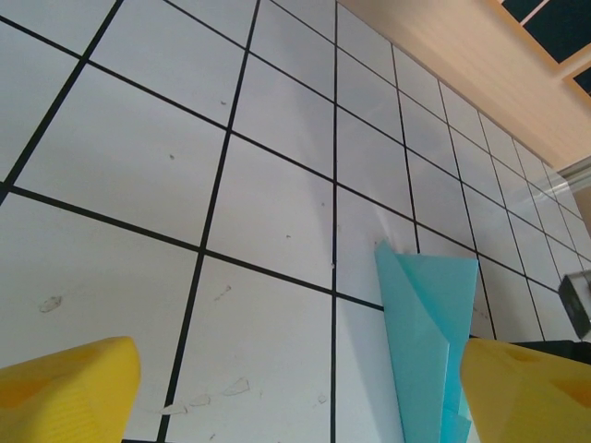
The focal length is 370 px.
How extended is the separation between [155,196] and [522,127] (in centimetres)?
69.6

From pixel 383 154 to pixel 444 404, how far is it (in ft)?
0.769

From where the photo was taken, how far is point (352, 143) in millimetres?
352

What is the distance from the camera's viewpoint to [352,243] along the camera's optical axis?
293mm

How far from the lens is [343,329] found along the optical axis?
252 mm

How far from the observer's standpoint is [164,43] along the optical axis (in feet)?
0.884

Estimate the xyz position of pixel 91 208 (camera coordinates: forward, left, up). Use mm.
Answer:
(191, 106, 8)

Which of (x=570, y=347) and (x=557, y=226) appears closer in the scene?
(x=570, y=347)

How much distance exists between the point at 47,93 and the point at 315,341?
0.215 metres

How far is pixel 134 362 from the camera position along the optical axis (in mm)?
92

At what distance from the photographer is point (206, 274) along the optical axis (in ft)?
0.695

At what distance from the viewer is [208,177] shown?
0.241 meters

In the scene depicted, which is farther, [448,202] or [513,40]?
[513,40]

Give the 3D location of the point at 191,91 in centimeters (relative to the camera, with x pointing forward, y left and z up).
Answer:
(26.5, 7.4, 9.6)

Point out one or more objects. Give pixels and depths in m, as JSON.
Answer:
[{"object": "plane", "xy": [428, 332], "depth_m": 0.248}]

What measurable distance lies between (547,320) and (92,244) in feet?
1.578

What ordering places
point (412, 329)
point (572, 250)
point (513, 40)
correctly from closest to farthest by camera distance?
1. point (412, 329)
2. point (513, 40)
3. point (572, 250)

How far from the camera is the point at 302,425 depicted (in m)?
0.206
